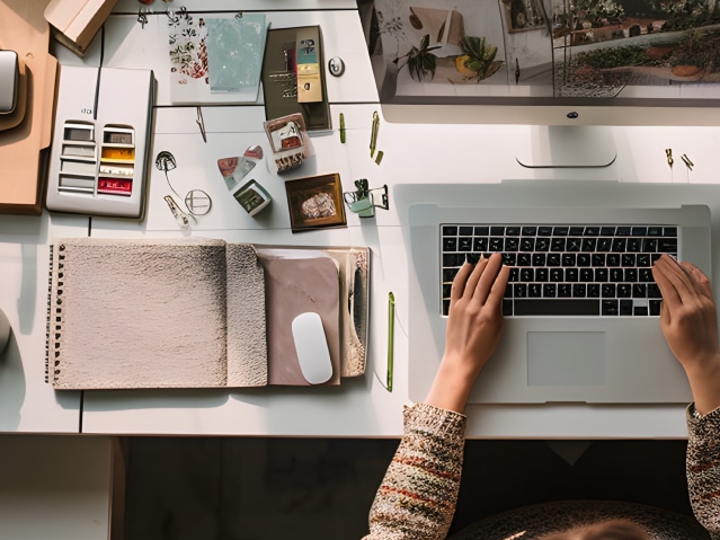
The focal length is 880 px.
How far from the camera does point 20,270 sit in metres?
1.30

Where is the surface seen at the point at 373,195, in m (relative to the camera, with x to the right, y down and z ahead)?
(0.02, -0.10, 1.23)

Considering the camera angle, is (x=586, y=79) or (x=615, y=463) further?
(x=615, y=463)

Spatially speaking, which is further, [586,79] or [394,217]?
[394,217]

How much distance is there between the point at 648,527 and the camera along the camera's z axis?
122 cm

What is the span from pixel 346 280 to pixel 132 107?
385mm

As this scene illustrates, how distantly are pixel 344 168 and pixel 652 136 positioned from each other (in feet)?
1.41

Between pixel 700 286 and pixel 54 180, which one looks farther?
pixel 54 180

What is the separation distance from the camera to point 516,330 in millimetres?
1126

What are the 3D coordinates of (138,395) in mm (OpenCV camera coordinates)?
(-273, 161, 1231)

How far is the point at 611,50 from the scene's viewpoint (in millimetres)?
942

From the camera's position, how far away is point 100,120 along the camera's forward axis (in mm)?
1315

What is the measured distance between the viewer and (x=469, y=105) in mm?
1126

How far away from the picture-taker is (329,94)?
1268 mm

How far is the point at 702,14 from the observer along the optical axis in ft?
2.78

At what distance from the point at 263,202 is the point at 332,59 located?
226 mm

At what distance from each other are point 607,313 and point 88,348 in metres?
0.66

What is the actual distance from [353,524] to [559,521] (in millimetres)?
648

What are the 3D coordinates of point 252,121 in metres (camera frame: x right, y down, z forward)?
(-0.14, -0.20, 1.28)

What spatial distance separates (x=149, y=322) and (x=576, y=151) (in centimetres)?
61

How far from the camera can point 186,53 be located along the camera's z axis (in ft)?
4.34
